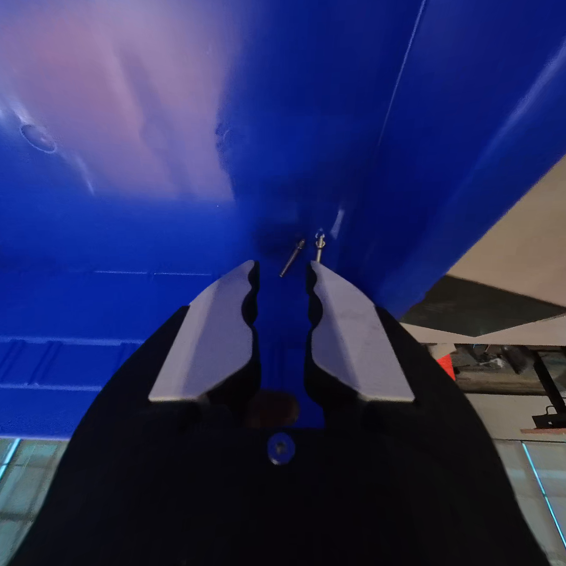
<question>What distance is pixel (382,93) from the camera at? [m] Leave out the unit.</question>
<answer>0.079</answer>
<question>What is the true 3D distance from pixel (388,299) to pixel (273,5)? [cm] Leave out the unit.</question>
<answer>9.8</answer>
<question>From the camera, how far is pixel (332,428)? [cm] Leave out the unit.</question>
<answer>5.6</answer>
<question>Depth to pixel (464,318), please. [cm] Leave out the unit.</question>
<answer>21.7</answer>
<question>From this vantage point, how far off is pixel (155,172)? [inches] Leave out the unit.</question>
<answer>4.2</answer>
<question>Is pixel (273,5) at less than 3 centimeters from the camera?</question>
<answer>nope</answer>
